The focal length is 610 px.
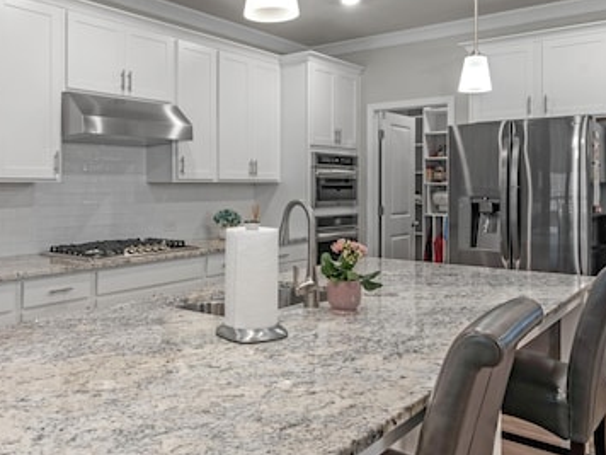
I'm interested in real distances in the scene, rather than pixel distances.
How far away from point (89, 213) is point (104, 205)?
0.14 meters

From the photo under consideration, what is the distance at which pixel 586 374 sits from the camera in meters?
2.21

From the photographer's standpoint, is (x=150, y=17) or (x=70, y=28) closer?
(x=70, y=28)

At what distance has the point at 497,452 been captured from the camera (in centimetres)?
179

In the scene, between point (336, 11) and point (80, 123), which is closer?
point (80, 123)

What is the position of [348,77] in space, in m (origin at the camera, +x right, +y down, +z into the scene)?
(0.40, -1.36, 5.55)

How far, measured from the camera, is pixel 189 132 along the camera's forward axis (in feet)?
13.4

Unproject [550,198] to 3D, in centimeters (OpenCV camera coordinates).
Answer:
(161, -20, 424)

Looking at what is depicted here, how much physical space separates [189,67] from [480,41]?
2298 millimetres

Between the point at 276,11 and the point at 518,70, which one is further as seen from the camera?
the point at 518,70

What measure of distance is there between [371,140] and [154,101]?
237 centimetres

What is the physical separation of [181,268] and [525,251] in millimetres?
2303

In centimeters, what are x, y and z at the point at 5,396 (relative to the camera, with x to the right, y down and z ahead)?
(-59, 34, 119)

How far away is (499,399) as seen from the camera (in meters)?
1.44

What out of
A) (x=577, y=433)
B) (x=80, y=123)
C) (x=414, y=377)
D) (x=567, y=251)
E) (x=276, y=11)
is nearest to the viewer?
(x=414, y=377)

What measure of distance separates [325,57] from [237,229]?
3879 mm

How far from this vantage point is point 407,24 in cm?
528

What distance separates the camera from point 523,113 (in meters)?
4.71

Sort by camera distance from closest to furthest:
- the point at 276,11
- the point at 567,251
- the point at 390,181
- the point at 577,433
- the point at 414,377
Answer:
1. the point at 414,377
2. the point at 276,11
3. the point at 577,433
4. the point at 567,251
5. the point at 390,181

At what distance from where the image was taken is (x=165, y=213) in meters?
4.61

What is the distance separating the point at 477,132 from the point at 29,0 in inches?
123

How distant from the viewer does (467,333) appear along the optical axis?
1179 millimetres

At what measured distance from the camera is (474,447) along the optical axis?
1.32 m
